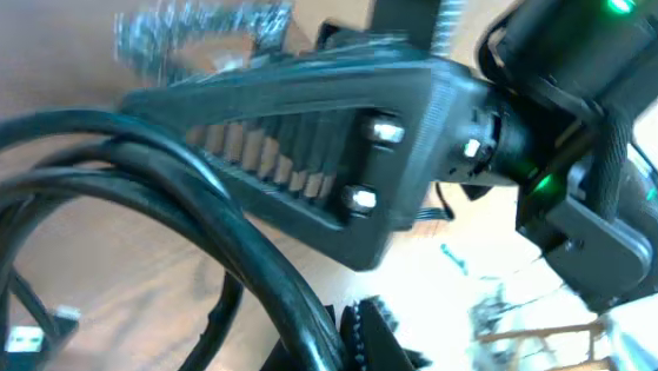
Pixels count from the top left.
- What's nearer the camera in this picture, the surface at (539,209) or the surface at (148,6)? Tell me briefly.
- That would be the surface at (539,209).
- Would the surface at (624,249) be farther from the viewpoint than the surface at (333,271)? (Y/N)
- N.
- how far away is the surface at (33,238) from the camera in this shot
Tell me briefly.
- About 36.9 cm from the camera.
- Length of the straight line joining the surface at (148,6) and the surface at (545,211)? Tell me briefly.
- Close to 65.5 cm.
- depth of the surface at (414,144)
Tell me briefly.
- Estimated at 9.9 cm.
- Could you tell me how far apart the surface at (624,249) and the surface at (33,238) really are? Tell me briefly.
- It's about 46.3 cm.
